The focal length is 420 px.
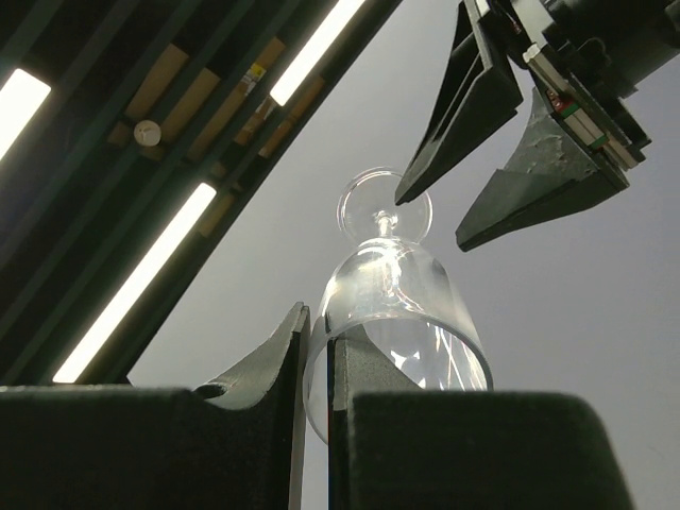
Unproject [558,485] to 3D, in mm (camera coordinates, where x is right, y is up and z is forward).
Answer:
(15, -16, 29)

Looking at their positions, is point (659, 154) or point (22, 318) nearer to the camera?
point (659, 154)

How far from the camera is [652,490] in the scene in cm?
54.4

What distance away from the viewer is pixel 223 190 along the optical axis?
6.080 ft

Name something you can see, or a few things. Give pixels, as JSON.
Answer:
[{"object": "glass", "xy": [400, 308]}]

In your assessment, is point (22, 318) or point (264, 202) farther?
point (22, 318)

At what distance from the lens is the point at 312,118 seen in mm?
966

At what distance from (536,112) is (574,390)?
523 mm

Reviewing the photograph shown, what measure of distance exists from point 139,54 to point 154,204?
0.602 metres

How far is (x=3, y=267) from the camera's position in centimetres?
150.8

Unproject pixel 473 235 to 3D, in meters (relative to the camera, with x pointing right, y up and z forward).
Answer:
(0.070, 0.014, 0.226)

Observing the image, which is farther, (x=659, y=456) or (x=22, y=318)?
(x=22, y=318)

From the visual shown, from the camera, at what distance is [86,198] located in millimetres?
1550

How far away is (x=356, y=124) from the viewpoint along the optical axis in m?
0.904

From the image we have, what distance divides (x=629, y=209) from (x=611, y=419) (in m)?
0.314

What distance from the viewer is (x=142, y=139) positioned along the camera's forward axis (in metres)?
1.499

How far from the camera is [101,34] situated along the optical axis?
4.160ft

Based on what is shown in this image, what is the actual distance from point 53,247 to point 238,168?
78.2 cm
